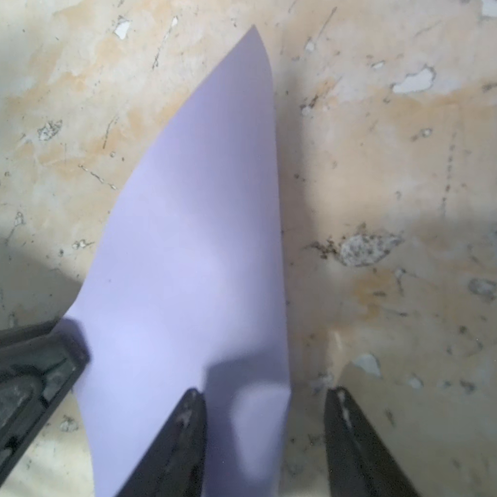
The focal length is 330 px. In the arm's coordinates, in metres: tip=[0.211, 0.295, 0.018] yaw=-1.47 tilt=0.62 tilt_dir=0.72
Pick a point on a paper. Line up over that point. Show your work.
Paper: pixel (178, 311)
Spot straight below the gripper: (262, 399)
Offset right in the image ≈ -0.030 m
Offset up in the image ≈ 0.022 m
Image right, in the arm's axes = (cos(yaw), sin(yaw)) = (cos(-1.47), sin(-1.47)) = (0.101, -0.995)
Image up, in the arm's axes = (-sin(yaw), cos(yaw)) = (0.995, 0.101)
Move = offset right × image right + offset up × image up = -0.030 × (0.101, -0.995) + 0.022 × (0.995, 0.101) = (0.019, 0.032) m
Goal = tip + move = (0.211, 0.295) + (0.019, 0.032) = (0.230, 0.327) m
Length of the move = √(0.019² + 0.032²) = 0.037 m
Lined up to begin with (within 0.02 m)? 0.037 ≥ 0.02, so no
